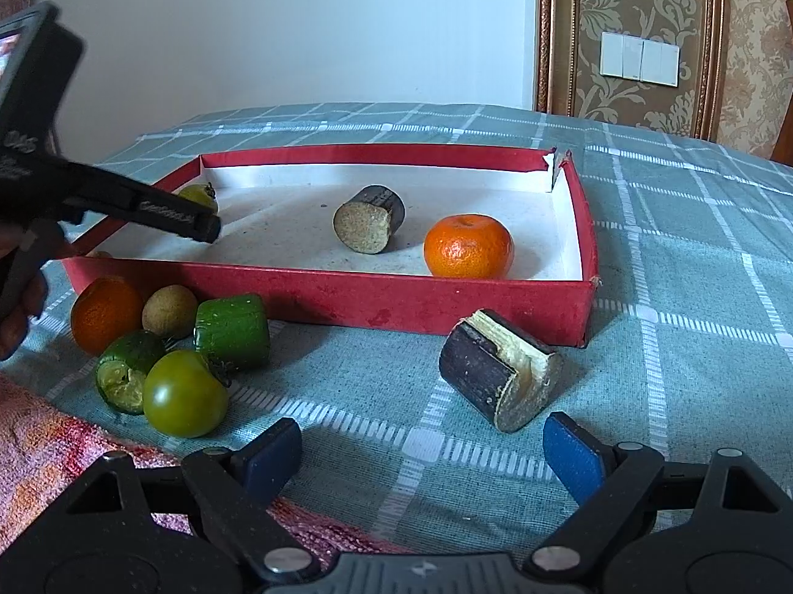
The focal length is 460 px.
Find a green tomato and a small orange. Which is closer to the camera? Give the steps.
Green tomato: at (184, 401), depth ~ 14.6 cm
Small orange: at (463, 246), depth ~ 21.8 cm
Compare the depths: 14.6 < 21.8
Closer to the camera: green tomato
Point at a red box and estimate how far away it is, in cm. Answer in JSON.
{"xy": [279, 197], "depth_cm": 34.5}
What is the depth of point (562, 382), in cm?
18.3
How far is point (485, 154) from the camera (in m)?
0.335
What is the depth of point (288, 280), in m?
0.198
